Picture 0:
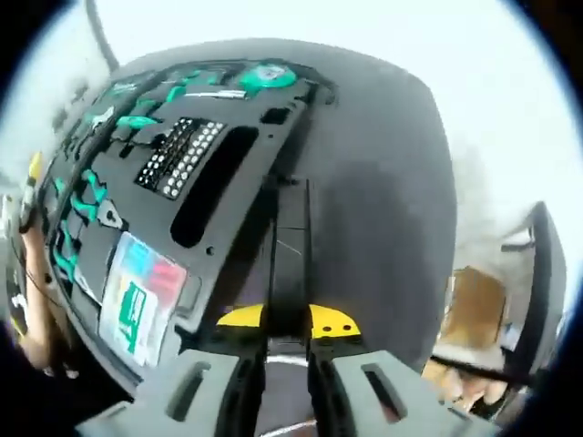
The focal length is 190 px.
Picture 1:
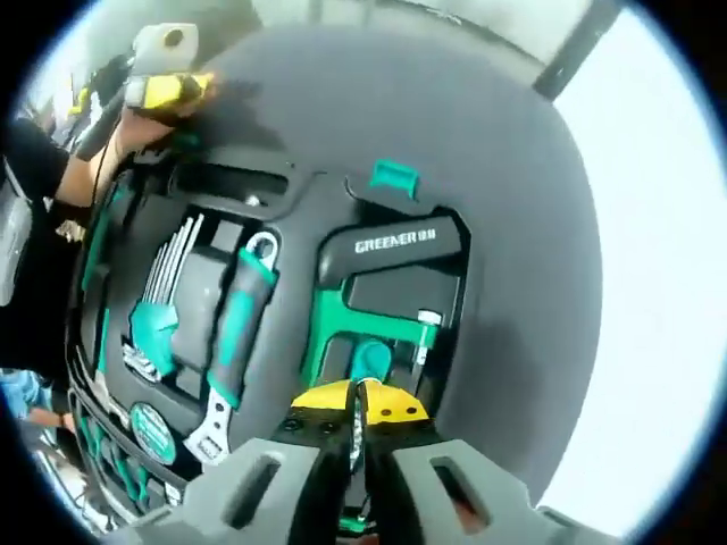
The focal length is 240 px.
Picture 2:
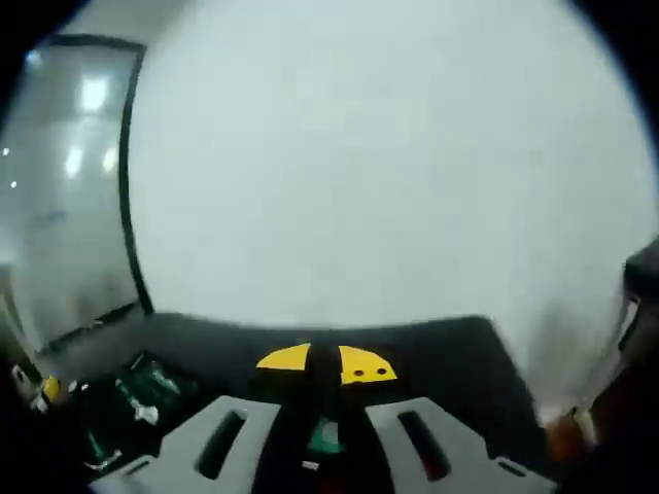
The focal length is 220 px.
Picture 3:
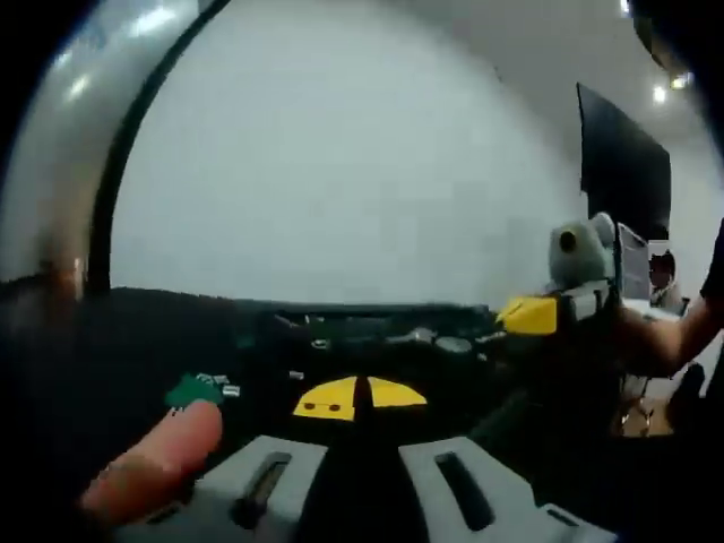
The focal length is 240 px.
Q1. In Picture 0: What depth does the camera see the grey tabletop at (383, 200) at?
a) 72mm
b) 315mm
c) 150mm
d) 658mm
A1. c

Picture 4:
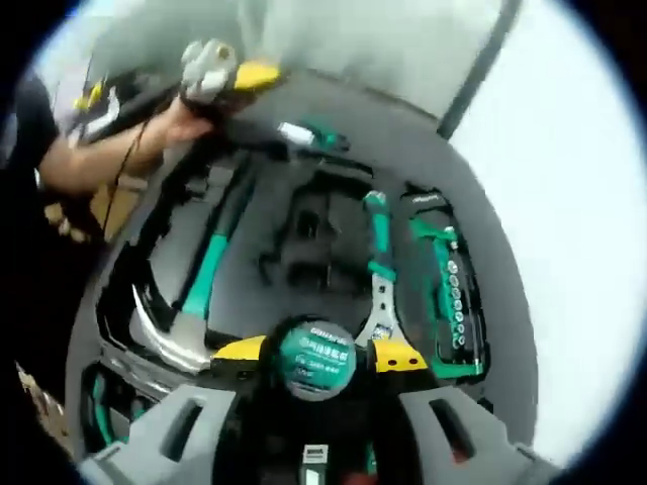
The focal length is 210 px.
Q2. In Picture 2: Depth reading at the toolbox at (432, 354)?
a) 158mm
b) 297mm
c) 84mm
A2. b

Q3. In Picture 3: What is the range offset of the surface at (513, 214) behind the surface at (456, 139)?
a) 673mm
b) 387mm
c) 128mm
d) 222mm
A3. d

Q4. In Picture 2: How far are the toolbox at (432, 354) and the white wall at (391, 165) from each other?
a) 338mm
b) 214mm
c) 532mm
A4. a

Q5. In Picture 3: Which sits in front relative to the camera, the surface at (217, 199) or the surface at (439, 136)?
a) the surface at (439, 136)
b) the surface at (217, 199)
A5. b

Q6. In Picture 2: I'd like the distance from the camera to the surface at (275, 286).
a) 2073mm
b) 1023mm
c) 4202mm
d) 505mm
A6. d

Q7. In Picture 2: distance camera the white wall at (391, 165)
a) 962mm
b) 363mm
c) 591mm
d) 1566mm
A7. b

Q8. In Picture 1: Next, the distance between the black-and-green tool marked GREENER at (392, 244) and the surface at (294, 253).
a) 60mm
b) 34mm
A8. a

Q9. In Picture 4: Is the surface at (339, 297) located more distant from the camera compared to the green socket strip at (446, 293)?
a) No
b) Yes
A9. a

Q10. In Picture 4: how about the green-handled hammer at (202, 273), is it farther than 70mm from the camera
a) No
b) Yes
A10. b

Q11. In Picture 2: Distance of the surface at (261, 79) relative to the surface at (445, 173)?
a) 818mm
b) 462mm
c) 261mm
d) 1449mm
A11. b

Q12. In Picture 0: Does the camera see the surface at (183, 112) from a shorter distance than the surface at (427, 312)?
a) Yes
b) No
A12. b

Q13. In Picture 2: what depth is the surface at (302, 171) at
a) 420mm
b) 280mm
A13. a

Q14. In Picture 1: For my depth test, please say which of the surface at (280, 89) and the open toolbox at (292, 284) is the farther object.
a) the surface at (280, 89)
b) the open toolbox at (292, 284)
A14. a

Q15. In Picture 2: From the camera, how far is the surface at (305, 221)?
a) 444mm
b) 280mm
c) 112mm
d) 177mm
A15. a

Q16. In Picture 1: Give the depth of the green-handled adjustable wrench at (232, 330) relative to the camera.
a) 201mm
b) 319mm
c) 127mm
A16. c

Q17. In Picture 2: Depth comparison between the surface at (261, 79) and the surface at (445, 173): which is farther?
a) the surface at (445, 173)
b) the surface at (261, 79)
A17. b

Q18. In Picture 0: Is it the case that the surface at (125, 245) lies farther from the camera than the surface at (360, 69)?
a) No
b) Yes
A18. a

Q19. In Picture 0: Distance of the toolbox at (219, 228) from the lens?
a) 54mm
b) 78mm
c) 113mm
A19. c

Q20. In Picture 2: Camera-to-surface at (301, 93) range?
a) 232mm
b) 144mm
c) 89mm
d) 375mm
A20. d

